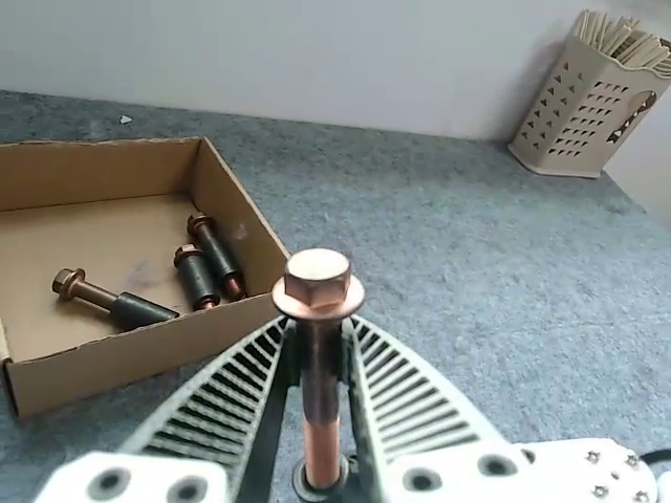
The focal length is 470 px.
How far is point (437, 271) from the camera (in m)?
0.410
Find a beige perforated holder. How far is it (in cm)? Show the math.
Location: (588, 100)
Endpoints: (555, 174), (618, 62)
Size in pixels = sqrt((618 - 555)^2 + (174 - 62)^2) = 129 px
Actual size ≈ 15.4 cm
Distance = focal length * actual size / size in pixels = 470 * 15.4 / 129 = 56.1 cm
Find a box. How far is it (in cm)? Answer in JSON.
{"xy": [125, 351], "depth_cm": 23.1}
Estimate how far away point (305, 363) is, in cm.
11.4
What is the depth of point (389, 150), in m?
0.549
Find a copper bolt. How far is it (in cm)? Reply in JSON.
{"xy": [318, 362], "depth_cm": 11.2}
